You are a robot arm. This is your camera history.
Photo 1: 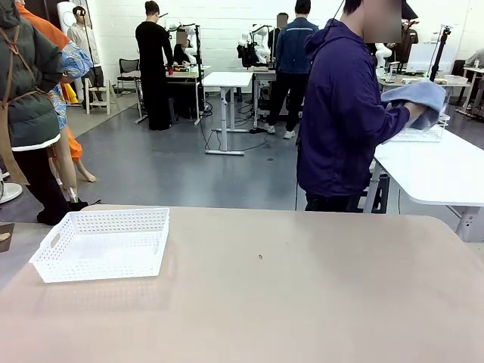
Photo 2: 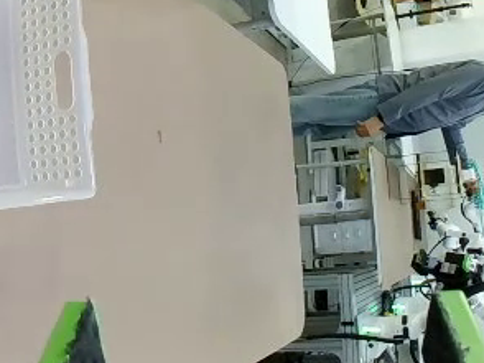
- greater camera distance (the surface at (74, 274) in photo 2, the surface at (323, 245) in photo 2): surface at (323, 245) in photo 2
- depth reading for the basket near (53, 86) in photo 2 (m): 0.51
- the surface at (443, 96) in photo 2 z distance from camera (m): 1.74
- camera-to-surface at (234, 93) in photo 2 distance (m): 0.98
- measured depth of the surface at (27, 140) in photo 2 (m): 0.52
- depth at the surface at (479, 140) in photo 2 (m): 4.40
